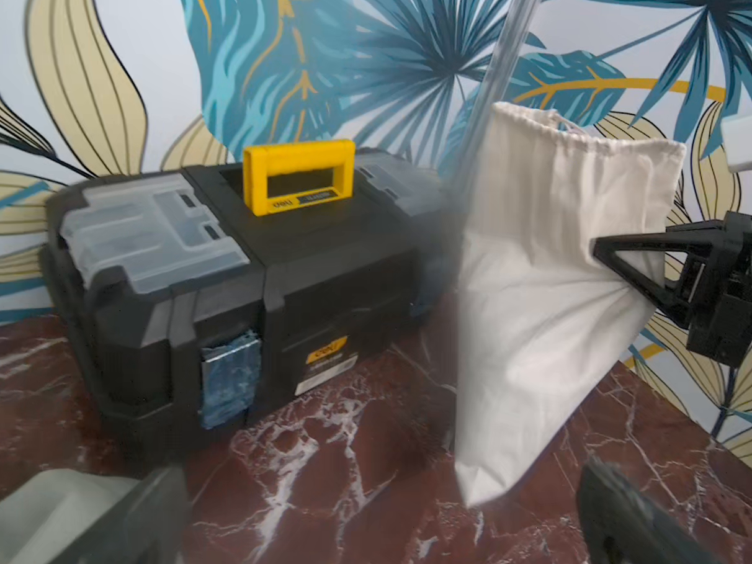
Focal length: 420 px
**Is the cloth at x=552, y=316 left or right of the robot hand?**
right

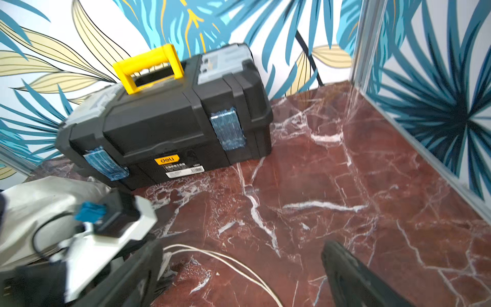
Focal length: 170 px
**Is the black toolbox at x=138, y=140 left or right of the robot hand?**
left

